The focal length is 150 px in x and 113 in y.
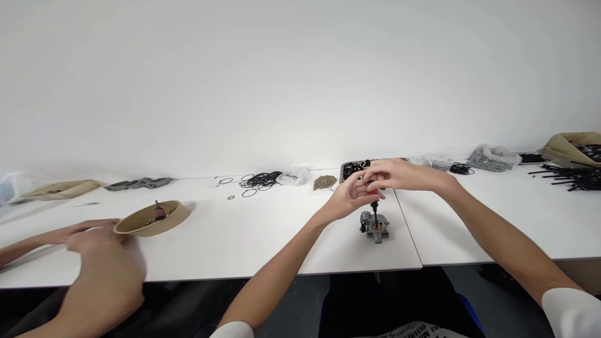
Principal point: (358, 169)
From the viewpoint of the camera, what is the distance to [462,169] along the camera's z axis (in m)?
0.63

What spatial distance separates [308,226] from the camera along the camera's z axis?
262mm

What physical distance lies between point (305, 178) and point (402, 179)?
1.674 feet

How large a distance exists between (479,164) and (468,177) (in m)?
0.10

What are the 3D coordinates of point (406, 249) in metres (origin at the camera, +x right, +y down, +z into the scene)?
(0.117, 0.259, 0.365)

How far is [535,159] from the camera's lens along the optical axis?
64.6 cm

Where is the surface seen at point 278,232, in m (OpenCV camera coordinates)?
(-0.283, 0.293, 0.526)

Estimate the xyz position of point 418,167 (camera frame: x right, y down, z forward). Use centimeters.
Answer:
(9.2, -0.4, 22.9)

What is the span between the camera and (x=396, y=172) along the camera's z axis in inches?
9.13

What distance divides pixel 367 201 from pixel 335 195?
0.06 m

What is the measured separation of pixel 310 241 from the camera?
0.877 feet

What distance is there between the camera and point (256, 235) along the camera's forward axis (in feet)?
1.72

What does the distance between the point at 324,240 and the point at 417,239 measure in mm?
242

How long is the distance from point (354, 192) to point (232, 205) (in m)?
0.56

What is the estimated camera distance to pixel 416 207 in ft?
1.56

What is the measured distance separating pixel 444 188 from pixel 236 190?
0.78 m

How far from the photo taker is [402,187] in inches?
9.39

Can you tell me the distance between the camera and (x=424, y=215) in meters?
0.45
